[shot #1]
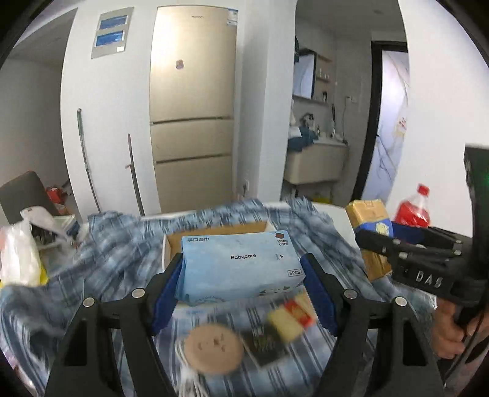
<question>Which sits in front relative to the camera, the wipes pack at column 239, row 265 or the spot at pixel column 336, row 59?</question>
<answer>the wipes pack at column 239, row 265</answer>
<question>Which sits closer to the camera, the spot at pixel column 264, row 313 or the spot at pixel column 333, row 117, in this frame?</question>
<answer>the spot at pixel column 264, row 313</answer>
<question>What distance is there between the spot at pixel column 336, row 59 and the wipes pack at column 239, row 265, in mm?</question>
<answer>2616 millimeters</answer>
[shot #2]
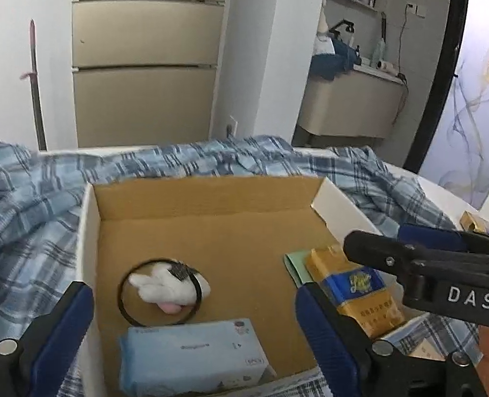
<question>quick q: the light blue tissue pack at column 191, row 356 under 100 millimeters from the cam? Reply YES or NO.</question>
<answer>NO</answer>
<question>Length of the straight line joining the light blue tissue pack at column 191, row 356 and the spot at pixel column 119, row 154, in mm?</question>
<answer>278 millimeters</answer>
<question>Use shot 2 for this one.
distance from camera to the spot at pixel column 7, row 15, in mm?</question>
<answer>867 millimeters</answer>
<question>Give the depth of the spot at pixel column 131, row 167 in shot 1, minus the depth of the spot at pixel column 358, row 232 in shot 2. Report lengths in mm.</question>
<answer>950 millimeters</answer>
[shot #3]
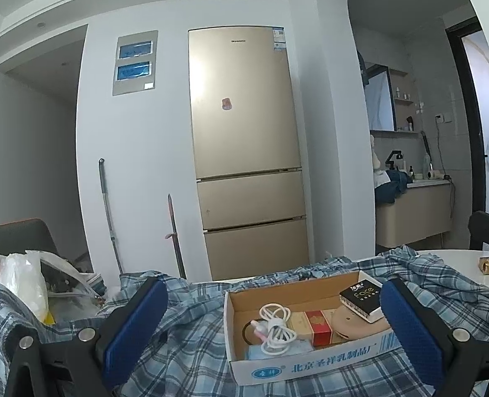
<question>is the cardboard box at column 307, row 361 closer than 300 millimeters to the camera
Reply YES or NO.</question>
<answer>YES</answer>
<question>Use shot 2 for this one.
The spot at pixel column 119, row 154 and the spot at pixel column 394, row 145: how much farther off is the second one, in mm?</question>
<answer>1632 millimeters</answer>
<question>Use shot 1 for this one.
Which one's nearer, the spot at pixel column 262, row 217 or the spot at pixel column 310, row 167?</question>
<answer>the spot at pixel column 262, row 217</answer>
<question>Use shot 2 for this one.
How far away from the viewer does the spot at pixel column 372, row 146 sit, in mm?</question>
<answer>2150 millimeters</answer>
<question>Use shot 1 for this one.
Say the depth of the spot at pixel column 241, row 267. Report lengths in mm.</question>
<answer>106 millimeters</answer>
